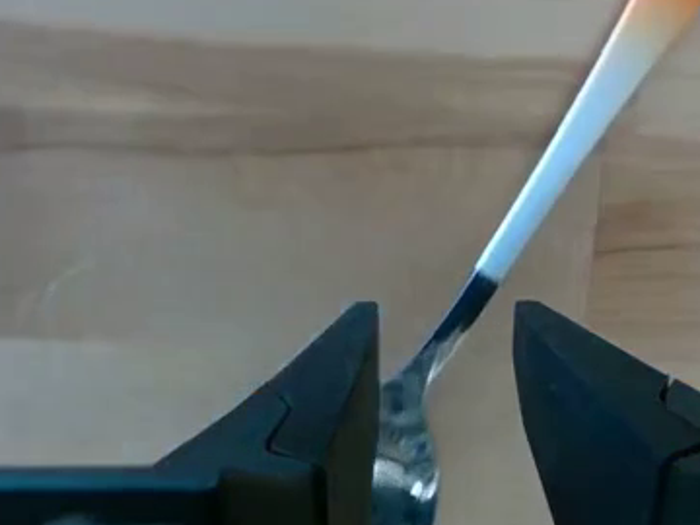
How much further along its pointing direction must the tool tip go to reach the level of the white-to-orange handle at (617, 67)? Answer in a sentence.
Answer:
For the fingertips to be even with the white-to-orange handle at (617, 67), the arm must advance 0.022 metres.
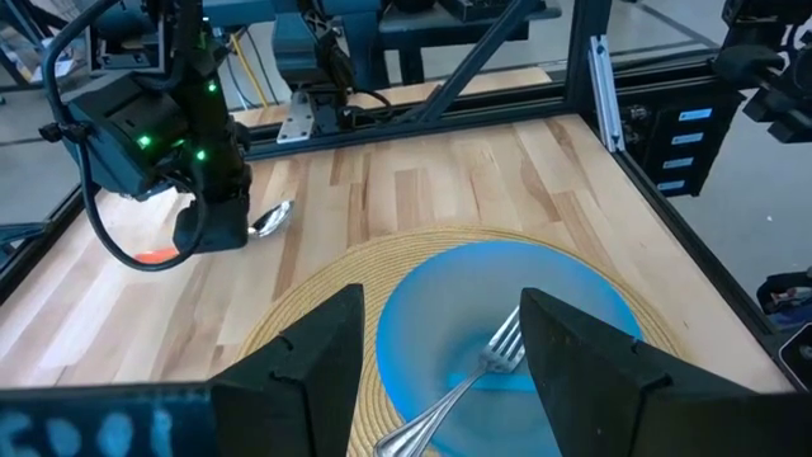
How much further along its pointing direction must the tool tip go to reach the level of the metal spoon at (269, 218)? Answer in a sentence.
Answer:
For the fingertips to be even with the metal spoon at (269, 218), the arm must advance 0.381 metres.
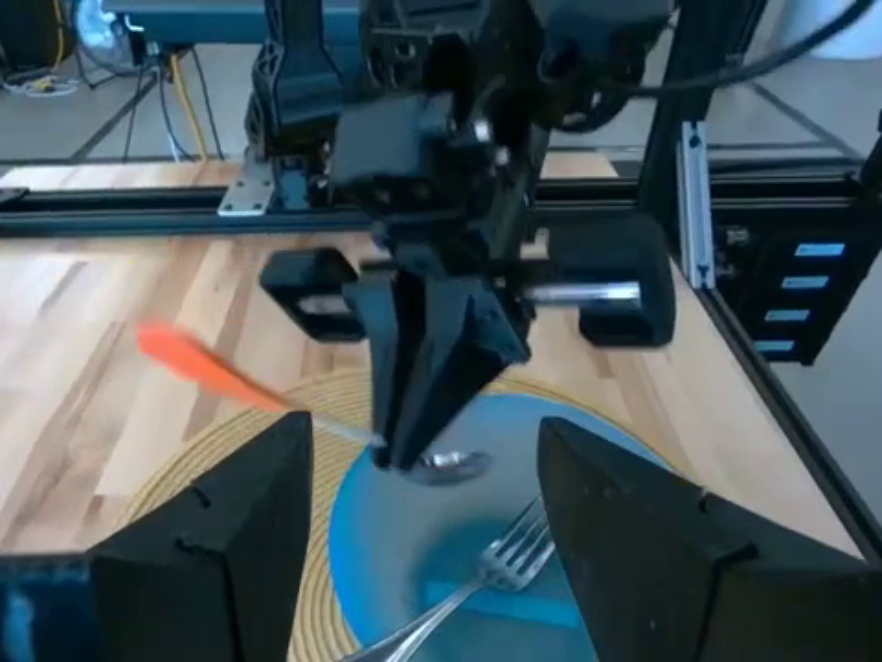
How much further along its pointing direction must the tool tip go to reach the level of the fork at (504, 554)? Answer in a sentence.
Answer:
For the fingertips to be even with the fork at (504, 554), the arm must advance 0.169 metres.
